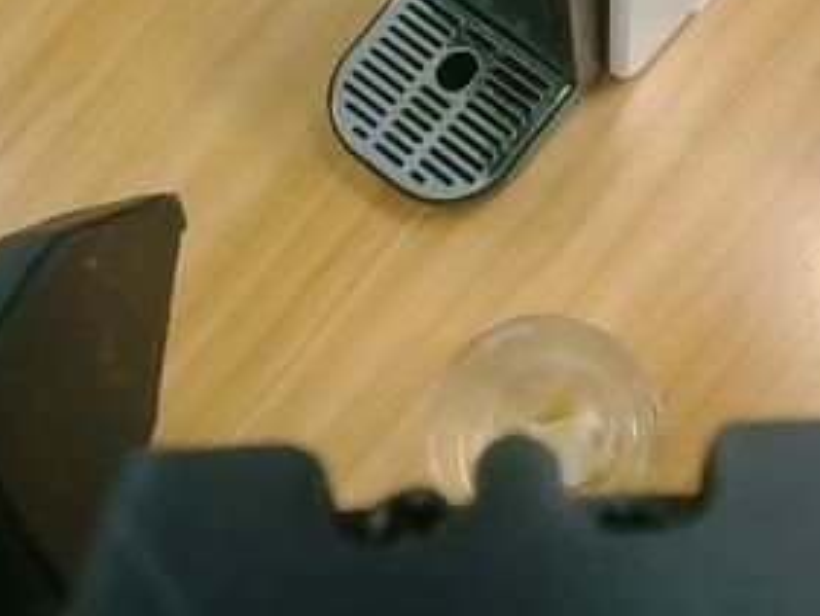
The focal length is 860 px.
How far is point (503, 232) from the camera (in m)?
0.358
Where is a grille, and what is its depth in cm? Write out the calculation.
Location: (445, 100)
Opposite edges: (359, 38), (518, 163)
Size in the image = √((518 - 359)² + (163 - 38)²) = 202 px
Actual size ≈ 8.4 cm
Distance = focal length · actual size / size in the image = 860 · 8.4 / 202 = 35.8 cm
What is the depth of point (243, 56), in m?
0.385
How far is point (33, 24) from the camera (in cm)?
39.9
